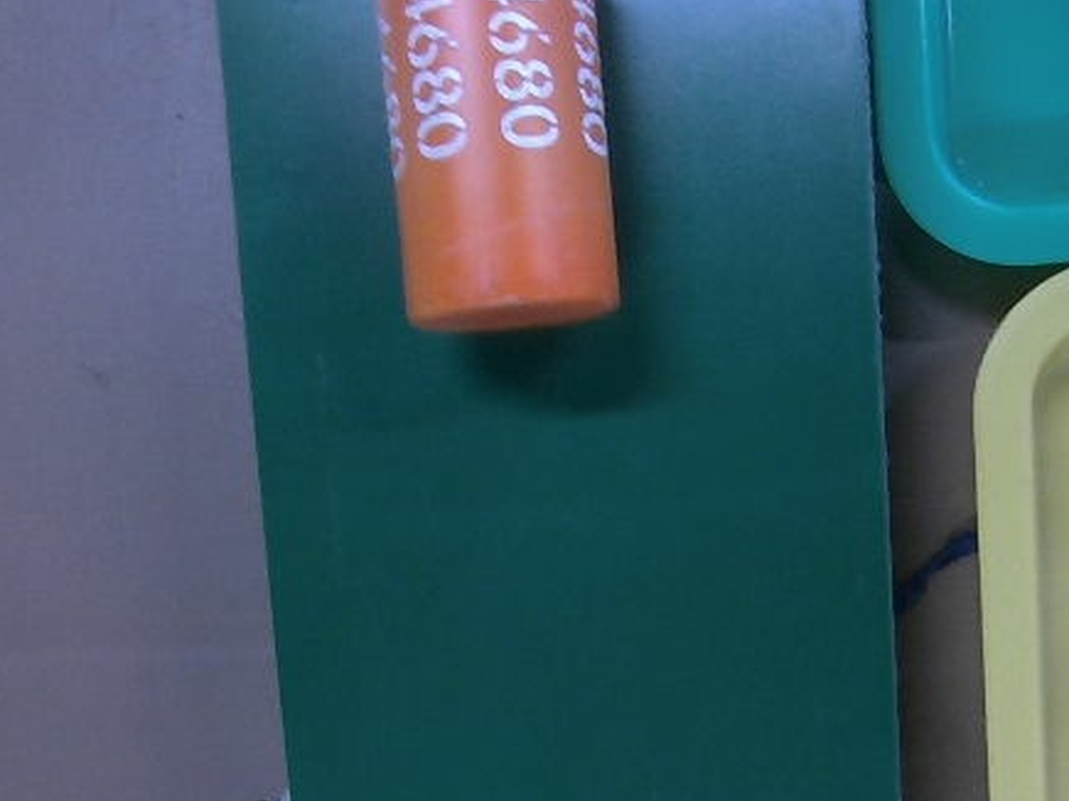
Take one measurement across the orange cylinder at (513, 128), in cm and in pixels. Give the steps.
Physical size ≈ 4.3 cm
Endpoints: (391, 140), (602, 121)
Size in pixels = √((602 − 391)² + (140 − 121)²) = 212 px
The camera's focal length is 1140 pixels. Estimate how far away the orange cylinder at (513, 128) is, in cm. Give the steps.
Distance from the camera = focal length × physical size / size in pixels = 1140 × 4.3 / 212 = 23.1 cm
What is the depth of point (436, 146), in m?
0.222
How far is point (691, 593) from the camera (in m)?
0.266
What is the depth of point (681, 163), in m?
0.256
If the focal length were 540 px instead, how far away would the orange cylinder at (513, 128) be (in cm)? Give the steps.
Distance from the camera = focal length × physical size / size in pixels = 540 × 4.3 / 212 = 11.0 cm
